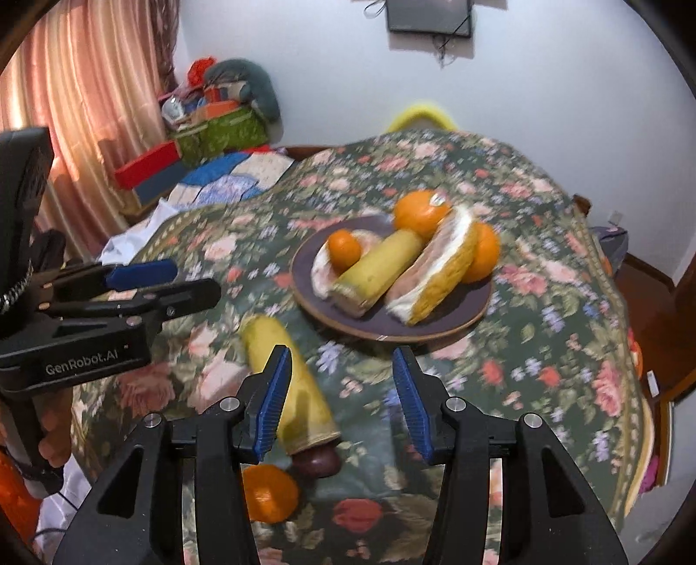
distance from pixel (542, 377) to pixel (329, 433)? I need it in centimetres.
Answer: 17.2 centimetres
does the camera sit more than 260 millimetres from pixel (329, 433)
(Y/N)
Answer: N
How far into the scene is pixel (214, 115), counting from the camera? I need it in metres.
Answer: 1.144 metres
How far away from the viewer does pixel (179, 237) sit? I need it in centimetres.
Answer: 37.4 centimetres
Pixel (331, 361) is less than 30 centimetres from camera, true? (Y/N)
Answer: Y
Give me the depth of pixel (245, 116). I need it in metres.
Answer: 1.302 metres
